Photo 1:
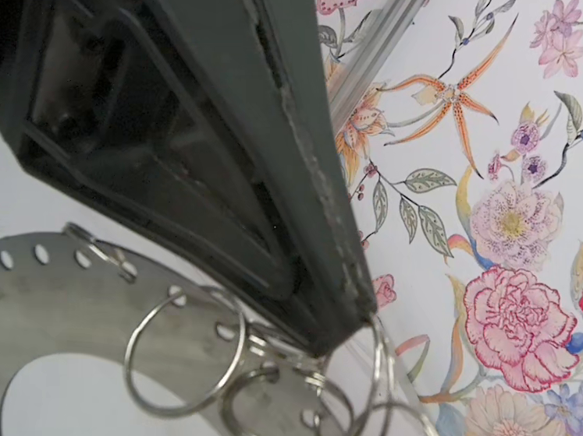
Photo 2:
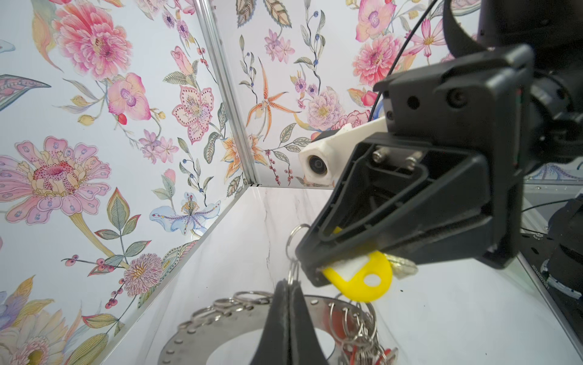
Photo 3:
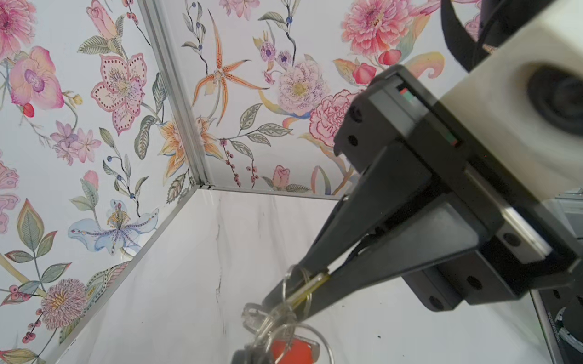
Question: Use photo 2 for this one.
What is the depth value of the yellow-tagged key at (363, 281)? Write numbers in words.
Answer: Eight centimetres.

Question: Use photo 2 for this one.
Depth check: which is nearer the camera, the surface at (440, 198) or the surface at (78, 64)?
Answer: The surface at (440, 198).

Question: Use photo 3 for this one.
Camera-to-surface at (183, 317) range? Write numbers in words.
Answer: Fifty-three centimetres.

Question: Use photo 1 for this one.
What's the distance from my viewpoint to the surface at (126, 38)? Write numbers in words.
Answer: Ten centimetres.

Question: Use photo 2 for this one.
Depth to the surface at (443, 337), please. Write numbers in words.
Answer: Thirty-one centimetres.

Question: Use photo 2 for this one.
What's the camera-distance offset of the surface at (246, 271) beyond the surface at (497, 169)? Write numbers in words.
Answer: Forty centimetres.

